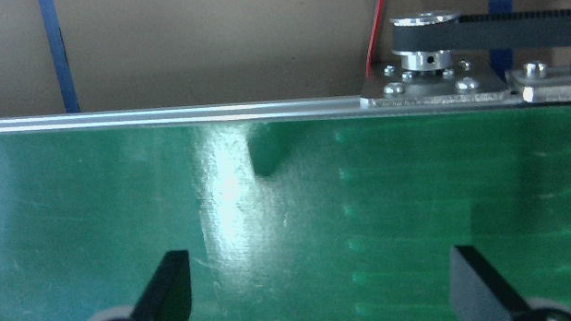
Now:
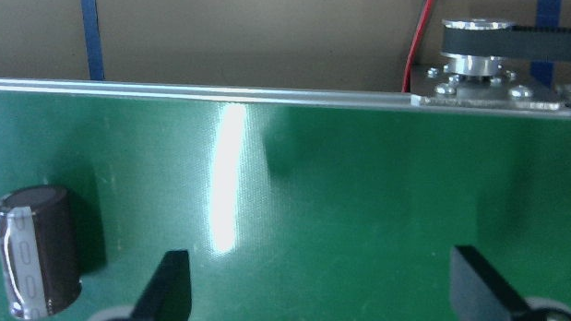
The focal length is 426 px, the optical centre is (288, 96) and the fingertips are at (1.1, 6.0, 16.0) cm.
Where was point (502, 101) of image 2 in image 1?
[447, 96]
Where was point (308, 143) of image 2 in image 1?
[278, 153]
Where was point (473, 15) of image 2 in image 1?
[425, 8]
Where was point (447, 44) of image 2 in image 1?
[397, 42]
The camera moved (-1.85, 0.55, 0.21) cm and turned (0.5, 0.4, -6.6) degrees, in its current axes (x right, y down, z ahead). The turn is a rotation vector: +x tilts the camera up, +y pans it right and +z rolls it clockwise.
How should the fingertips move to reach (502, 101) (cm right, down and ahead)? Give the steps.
Match in image 1: (447, 96)
Lens distortion: small
Without the rotation = (447, 96) rotated by (-0.5, -0.4, 6.6) degrees = (442, 118)
Disparity in x = 442 - 502 = -60 px
Pixels from centre = 442 - 288 = 154 px
Depth = (focal length * move right - pixels from centre * move ahead) / disparity = (426 * (-1.85) - 154 * 0.21) / (-60) = (-788.1 - 32.34) / (-60) = -820.44 / (-60) = 13.7 cm
Right of the camera = (x - centre x) * depth / focal length = (502 - 288) * 13.7 / 426 = 6.9 cm
Down from the camera = (y - centre y) * depth / focal length = (101 - 96) * 13.7 / 426 = 0.2 cm
From the fingertips = (right, down, depth) - fingertips = (6.9, 0.2, 13.7) - (1.1, 6.0, 16.0) = (5.8, -5.8, -2.3) cm
Would the fingertips close on that exact spot? no
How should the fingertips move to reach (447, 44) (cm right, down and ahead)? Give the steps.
Match in image 1: (397, 42)
Lens distortion: small
Without the rotation = (397, 42) rotated by (-0.5, -0.4, 6.6) degrees = (399, 59)
Disparity in x = 399 - 447 = -48 px
Pixels from centre = 399 - 288 = 111 px
Depth = (focal length * move right - pixels from centre * move ahead) / disparity = (426 * (-1.85) - 111 * 0.21) / (-48) = (-788.1 - 23.31) / (-48) = -811.41 / (-48) = 16.9 cm
Right of the camera = (x - centre x) * depth / focal length = (447 - 288) * 16.9 / 426 = 6.3 cm
Down from the camera = (y - centre y) * depth / focal length = (44 - 96) * 16.9 / 426 = -2.1 cm
From the fingertips = (right, down, depth) - fingertips = (6.3, -2.1, 16.9) - (1.1, 6.0, 16.0) = (5.2, -8.1, 0.9) cm
Would the fingertips close on that exact spot? no
